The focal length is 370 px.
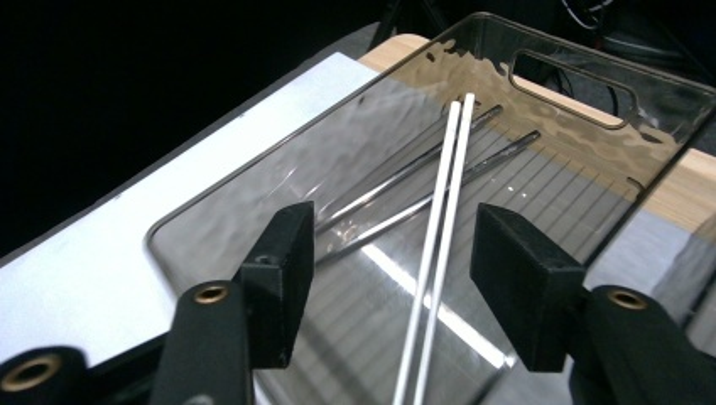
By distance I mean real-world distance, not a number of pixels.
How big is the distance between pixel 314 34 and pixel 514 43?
38.78 inches

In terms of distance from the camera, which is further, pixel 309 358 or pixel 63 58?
pixel 63 58

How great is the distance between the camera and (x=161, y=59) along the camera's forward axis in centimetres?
85.6

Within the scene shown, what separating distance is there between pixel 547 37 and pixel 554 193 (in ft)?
0.330

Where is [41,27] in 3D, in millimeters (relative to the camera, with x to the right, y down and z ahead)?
(-587, -325, 678)

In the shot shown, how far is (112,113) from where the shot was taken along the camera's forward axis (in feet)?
2.760

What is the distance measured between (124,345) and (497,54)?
320 mm

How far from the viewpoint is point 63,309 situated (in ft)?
0.807

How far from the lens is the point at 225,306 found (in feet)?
0.202

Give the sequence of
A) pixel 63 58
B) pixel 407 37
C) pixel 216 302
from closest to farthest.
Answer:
pixel 216 302 → pixel 407 37 → pixel 63 58

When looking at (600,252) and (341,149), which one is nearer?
(600,252)

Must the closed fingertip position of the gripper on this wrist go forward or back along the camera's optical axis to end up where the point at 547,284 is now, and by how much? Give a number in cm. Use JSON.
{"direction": "back", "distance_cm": 4.3}

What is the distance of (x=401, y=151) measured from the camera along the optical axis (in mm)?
290

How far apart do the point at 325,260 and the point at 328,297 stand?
2.6 cm

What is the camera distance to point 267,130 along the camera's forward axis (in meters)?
0.327

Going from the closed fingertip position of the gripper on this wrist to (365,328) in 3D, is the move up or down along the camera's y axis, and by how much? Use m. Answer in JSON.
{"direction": "down", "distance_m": 0.066}

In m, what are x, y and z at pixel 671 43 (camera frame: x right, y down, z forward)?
(1.030, -0.525, 1.199)

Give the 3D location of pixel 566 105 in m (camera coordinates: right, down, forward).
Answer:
(0.147, -0.068, 0.256)

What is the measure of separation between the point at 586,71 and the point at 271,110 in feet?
0.827

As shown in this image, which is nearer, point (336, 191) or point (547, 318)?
point (547, 318)

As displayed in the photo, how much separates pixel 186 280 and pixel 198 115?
91.0cm

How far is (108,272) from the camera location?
25.9cm

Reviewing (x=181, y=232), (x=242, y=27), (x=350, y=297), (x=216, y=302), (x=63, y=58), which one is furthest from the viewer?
(x=242, y=27)

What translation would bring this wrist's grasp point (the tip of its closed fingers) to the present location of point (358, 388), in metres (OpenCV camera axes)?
(-0.008, 0.093, 0.082)

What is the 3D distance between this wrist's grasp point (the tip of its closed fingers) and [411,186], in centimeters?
16.0

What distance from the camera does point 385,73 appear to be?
0.747 ft

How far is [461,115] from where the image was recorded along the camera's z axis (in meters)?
0.294
